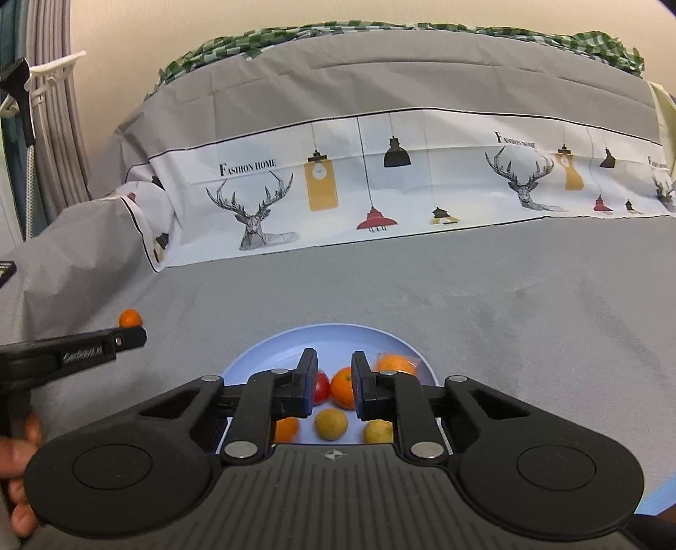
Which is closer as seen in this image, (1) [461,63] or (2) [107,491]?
(2) [107,491]

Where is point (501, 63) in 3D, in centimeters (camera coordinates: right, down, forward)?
(39.6, -52.2, 53.7)

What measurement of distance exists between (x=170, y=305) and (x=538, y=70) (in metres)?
0.96

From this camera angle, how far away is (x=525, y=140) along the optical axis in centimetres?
58.4

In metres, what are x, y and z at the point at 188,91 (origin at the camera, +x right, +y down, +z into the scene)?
(-0.355, -0.467, 0.604)

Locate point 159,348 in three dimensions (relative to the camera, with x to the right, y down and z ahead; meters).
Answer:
(-0.231, 0.086, 0.367)

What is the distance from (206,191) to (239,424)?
676 mm

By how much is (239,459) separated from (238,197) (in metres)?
0.67

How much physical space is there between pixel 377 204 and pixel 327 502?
64.4 cm

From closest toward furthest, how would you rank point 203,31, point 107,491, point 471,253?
point 107,491
point 471,253
point 203,31

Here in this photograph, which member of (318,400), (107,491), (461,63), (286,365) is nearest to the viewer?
(107,491)

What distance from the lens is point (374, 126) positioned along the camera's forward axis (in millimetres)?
609

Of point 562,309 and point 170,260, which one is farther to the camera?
point 170,260

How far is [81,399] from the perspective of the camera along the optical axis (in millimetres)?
283

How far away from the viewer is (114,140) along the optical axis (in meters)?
0.64

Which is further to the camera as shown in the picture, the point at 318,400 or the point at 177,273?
the point at 177,273

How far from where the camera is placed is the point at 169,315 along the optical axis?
1.421 ft

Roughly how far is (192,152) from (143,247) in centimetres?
24.7

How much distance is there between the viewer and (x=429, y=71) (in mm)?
562

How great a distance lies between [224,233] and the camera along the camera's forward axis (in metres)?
0.66

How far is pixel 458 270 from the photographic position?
17.38 inches

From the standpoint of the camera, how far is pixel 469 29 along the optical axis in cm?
60.8

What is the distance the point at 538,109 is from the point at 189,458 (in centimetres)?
85.5
